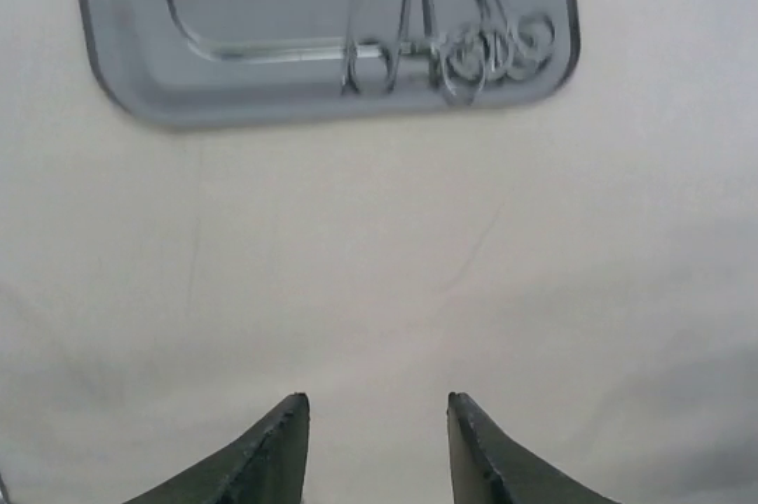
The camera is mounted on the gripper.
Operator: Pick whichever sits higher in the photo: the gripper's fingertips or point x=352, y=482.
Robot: The gripper's fingertips are higher in the photo.
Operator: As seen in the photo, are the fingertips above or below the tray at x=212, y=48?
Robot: In the photo, the fingertips are below the tray at x=212, y=48.
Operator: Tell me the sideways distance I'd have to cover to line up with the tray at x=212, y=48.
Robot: From here, 8.7 cm to the left.
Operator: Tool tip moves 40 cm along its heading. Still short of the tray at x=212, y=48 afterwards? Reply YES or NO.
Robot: NO
